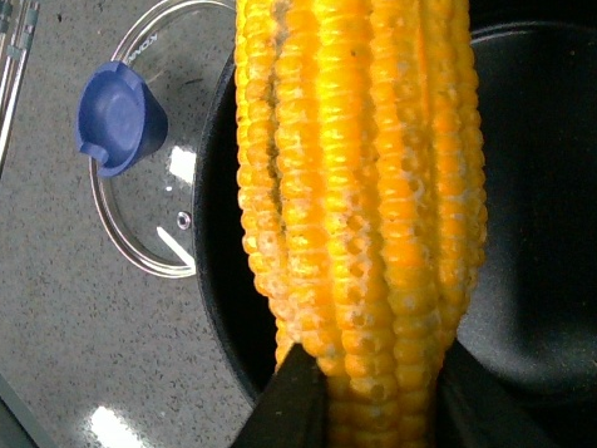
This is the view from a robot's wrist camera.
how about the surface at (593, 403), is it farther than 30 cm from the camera No
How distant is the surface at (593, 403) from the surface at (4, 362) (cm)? 44.5
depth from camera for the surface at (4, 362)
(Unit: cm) 43.4
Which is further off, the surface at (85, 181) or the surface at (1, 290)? surface at (1, 290)
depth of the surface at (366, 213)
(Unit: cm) 7.9
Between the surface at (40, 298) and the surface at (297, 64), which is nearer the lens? surface at (297, 64)
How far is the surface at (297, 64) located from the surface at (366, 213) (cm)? 2.7
